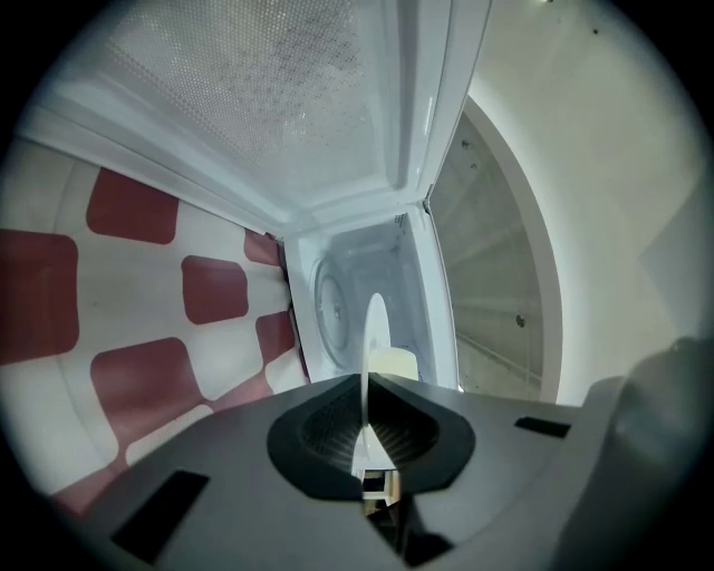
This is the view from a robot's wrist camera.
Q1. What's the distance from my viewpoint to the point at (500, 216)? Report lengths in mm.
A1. 2399 millimetres

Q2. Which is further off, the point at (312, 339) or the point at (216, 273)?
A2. the point at (312, 339)

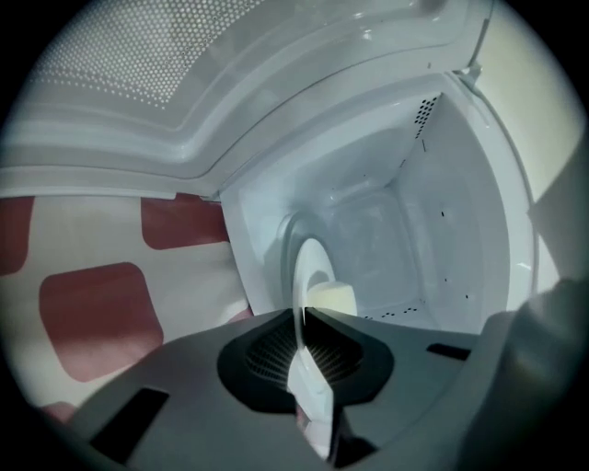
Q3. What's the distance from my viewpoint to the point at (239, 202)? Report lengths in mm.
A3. 116 millimetres

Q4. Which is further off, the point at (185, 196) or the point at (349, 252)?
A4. the point at (349, 252)

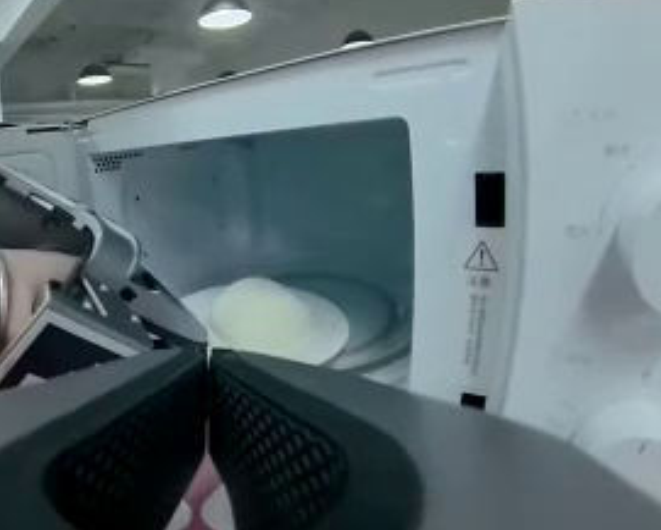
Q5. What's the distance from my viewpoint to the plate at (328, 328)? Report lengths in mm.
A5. 313 millimetres

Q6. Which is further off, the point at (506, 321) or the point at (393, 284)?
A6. the point at (393, 284)

